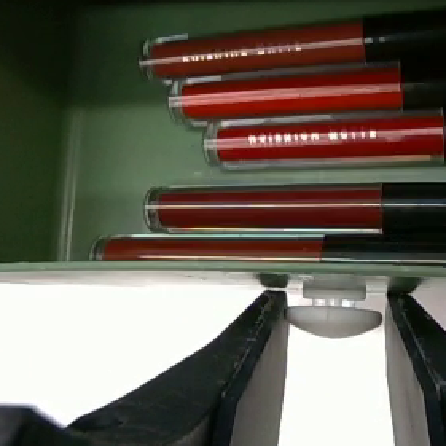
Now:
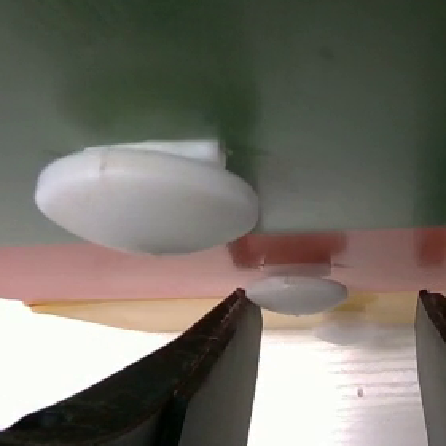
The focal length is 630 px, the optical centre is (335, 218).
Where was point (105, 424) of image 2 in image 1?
on the gripper
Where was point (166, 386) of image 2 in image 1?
on the gripper
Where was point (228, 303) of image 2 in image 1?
on the gripper
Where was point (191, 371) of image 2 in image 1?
on the gripper
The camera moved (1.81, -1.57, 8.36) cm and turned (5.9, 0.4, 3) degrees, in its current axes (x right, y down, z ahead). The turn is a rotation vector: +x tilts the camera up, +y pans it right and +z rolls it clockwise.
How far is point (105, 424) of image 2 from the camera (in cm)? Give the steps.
Same point in image 1: it moves with the camera, so can't triangulate
Depth by eye ~ 7.2 cm
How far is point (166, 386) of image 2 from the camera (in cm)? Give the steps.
Same point in image 1: it moves with the camera, so can't triangulate
Depth by eye ~ 8.8 cm
